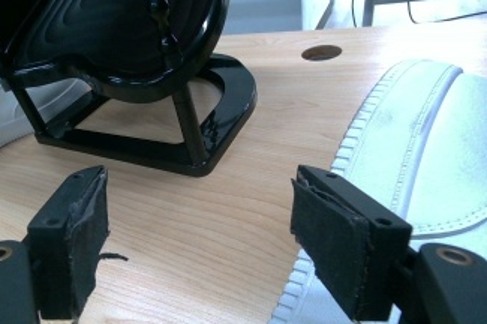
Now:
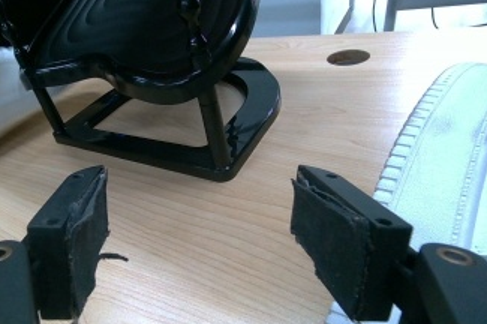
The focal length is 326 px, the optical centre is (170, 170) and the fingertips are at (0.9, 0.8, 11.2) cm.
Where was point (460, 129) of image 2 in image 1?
[400, 121]
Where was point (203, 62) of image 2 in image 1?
[174, 61]
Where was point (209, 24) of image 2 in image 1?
[180, 24]
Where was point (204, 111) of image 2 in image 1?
[178, 109]
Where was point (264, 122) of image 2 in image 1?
[240, 117]
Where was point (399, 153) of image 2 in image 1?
[347, 145]
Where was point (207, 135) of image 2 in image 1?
[182, 132]
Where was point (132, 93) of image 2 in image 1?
[108, 93]
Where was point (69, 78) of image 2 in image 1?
[48, 79]
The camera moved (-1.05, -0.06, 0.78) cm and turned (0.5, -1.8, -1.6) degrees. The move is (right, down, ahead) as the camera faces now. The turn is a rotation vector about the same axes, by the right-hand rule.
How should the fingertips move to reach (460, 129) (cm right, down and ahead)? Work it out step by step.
Same point in image 1: (400, 121)
Lens distortion: small
With the camera's turn undone = (400, 121) rotated by (-0.5, 1.8, 1.6) degrees = (417, 130)
Parallax in x = 417 − 460 = -43 px
Pixels from centre = 417 − 170 = 247 px
Depth = (focal length × move right − pixels from centre × move ahead) / parallax = (326 × (-1.05) − 247 × 0.78) / (-43) = (-342.3 − 192.66) / (-43) = -534.96 / (-43) = 12.4 cm
Right of the camera = (x − centre x) × depth / focal length = (460 − 170) × 12.4 / 326 = 11.0 cm
Down from the camera = (y − centre y) × depth / focal length = (129 − 170) × 12.4 / 326 = -1.6 cm
From the fingertips = (right, down, depth) − fingertips = (11.0, -1.6, 12.4) − (0.9, 0.8, 11.2) = (10.1, -2.4, 1.2) cm
Would closing now pinch that exact spot? no
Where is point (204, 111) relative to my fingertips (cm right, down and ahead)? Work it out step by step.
Same point in image 1: (178, 109)
Lens distortion: small
With the camera's turn undone = (178, 109) rotated by (-0.5, 1.8, 1.6) degrees = (190, 112)
Parallax in x = 190 − 204 = -14 px
Pixels from centre = 190 − 170 = 20 px
Depth = (focal length × move right − pixels from centre × move ahead) / parallax = (326 × (-1.05) − 20 × 0.78) / (-14) = (-342.3 − 15.6) / (-14) = -357.9 / (-14) = 25.6 cm
Right of the camera = (x − centre x) × depth / focal length = (204 − 170) × 25.6 / 326 = 2.7 cm
Down from the camera = (y − centre y) × depth / focal length = (111 − 170) × 25.6 / 326 = -4.6 cm
From the fingertips = (right, down, depth) − fingertips = (2.7, -4.6, 25.6) − (0.9, 0.8, 11.2) = (1.8, -5.4, 14.4) cm
Would closing now pinch that exact spot? no
